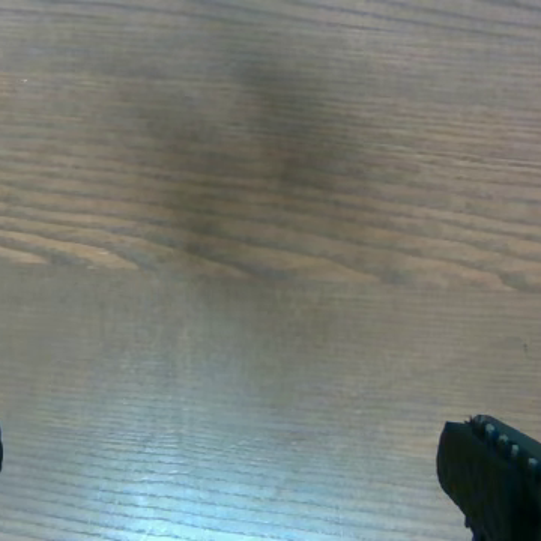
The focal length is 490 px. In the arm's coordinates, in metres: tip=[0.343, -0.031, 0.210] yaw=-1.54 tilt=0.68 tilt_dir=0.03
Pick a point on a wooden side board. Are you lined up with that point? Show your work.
Wooden side board: at (221, 408)
Spot straight below the gripper: (219, 402)
Gap right in the image ≈ 0.001 m
Gap up in the image ≈ -0.004 m
Image right, in the arm's axes = (cos(yaw), sin(yaw)) = (cos(-1.54), sin(-1.54)) = (0.031, -1.000)
Image up, in the arm's axes = (-sin(yaw), cos(yaw)) = (1.000, 0.031)
Move = gap right × image right + gap up × image up = 0.001 × (0.031, -1.000) + (-0.004) × (1.000, 0.031) = (-0.004, -0.001) m
Target = tip + move = (0.343, -0.031) + (-0.004, -0.001) = (0.339, -0.032) m
Length of the move = √((-0.004)² + (-0.001)²) = 0.004 m
Lined up (within 0.02 m)? 0.004 < 0.02, so yes
